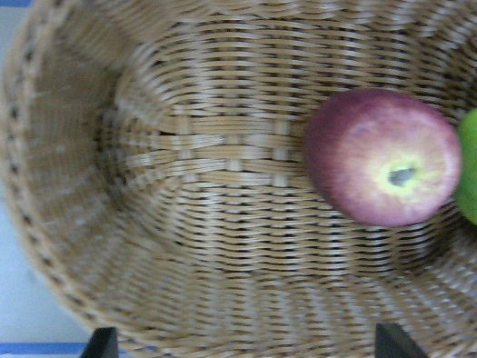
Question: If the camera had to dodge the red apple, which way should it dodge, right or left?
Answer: left

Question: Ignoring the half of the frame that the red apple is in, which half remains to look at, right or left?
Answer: left

